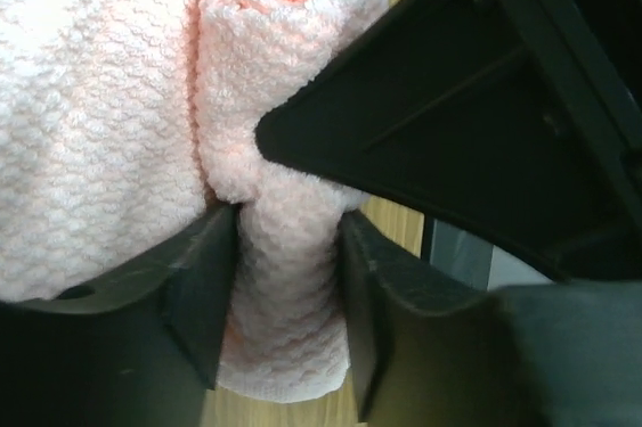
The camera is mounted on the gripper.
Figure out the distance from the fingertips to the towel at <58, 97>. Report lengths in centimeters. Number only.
7.6

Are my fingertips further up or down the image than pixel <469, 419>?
up

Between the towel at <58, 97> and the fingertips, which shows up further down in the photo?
the fingertips

